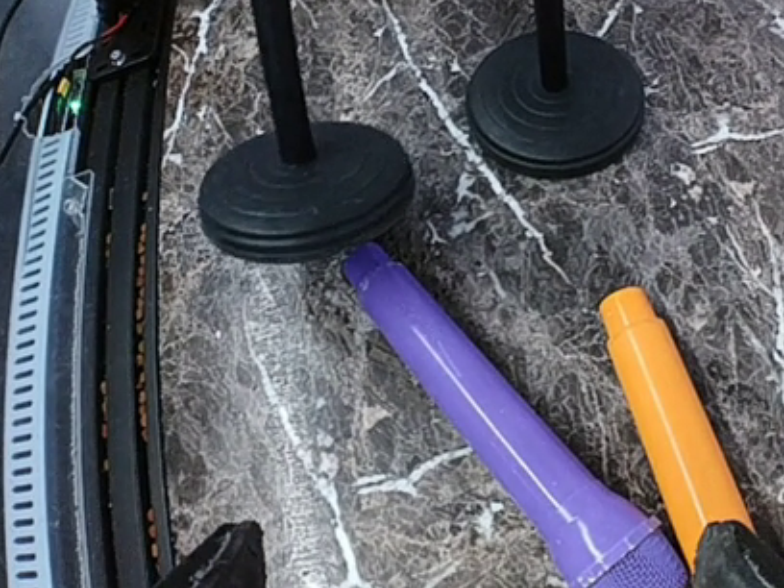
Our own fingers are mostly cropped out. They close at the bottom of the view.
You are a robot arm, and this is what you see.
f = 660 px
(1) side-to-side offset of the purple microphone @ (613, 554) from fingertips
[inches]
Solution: Just about 2.1 inches right.
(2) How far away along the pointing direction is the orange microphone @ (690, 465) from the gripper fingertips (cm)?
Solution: 13.5 centimeters along the approach axis.
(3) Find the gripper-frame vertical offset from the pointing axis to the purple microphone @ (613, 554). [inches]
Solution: It's 5.2 inches down in the gripper's frame.
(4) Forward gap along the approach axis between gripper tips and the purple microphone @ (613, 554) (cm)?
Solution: Close to 9.7 centimeters.
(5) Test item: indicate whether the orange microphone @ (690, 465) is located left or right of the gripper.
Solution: My answer: right.
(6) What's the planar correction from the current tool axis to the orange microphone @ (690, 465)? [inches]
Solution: You'd move 3.7 inches right and 4.8 inches down.
